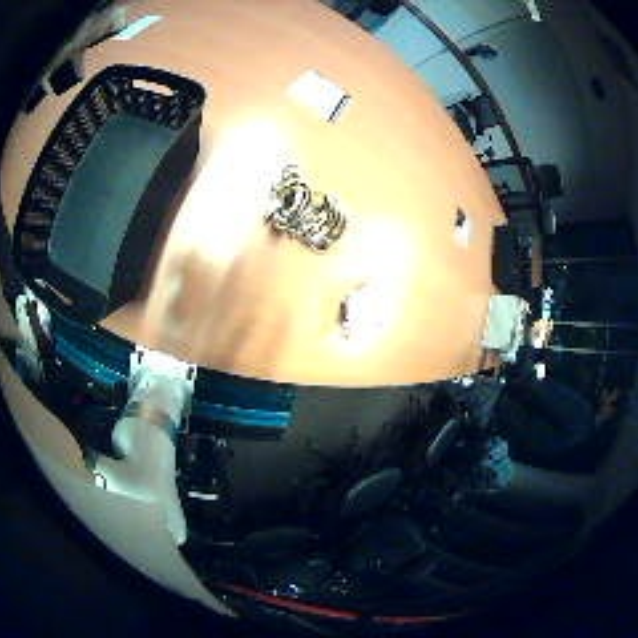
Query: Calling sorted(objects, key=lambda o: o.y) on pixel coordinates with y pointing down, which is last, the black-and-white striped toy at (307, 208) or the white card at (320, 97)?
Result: the black-and-white striped toy
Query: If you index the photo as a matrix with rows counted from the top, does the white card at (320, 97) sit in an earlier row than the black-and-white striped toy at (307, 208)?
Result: yes
